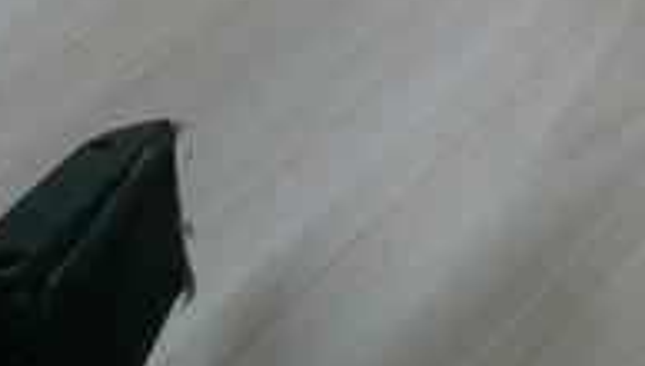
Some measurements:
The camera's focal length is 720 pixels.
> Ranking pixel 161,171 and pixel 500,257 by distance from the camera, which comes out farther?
It's pixel 500,257.
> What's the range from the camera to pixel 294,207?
It's about 134 millimeters away.
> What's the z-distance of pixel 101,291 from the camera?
Approximately 77 millimeters.
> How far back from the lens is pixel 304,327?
126 millimeters.
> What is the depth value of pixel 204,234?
About 133 millimeters from the camera.
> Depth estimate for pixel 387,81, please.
142 millimeters from the camera.
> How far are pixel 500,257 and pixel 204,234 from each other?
They're about 53 millimeters apart.
